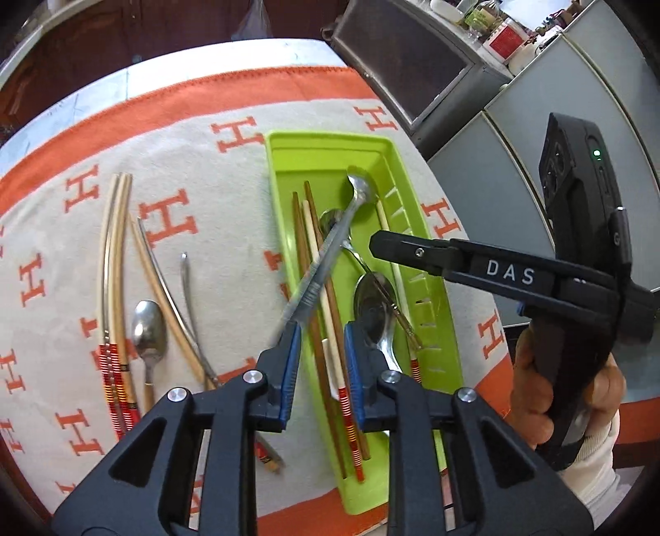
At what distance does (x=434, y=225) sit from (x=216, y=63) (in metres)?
0.355

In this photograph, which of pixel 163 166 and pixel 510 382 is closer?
pixel 163 166

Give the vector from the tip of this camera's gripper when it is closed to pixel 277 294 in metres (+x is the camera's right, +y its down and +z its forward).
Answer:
(-0.035, -0.008, 0.061)

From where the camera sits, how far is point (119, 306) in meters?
0.147

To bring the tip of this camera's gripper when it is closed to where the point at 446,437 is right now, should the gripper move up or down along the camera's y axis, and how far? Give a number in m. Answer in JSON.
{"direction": "down", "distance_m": 0.024}

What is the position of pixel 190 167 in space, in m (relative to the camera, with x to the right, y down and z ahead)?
(-0.120, -0.083, 0.197)

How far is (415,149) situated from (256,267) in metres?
0.247

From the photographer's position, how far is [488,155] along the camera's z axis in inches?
19.41

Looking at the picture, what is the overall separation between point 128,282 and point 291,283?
135mm

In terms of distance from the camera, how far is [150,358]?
0.147 metres

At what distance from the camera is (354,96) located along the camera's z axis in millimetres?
288

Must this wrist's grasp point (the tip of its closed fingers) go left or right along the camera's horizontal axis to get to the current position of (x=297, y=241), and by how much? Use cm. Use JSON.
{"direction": "left", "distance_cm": 2.0}

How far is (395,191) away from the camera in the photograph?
218mm

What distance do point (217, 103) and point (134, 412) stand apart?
0.306 meters

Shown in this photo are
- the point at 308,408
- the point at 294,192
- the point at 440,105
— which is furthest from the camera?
the point at 440,105

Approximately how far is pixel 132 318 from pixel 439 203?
32.9cm

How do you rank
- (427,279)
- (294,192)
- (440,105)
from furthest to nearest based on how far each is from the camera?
(440,105)
(294,192)
(427,279)

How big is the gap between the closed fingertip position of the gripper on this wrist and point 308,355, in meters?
0.026

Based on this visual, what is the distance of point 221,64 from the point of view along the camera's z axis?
0.819 feet

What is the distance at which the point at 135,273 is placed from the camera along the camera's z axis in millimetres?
160

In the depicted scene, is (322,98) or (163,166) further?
(322,98)

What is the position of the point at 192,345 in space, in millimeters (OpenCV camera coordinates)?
(-94, 63, 159)

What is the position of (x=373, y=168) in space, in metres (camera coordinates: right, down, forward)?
(0.050, -0.090, 0.241)

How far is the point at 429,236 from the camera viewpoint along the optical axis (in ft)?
0.629

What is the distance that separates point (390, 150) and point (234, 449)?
239 mm

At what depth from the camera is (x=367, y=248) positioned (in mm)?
224
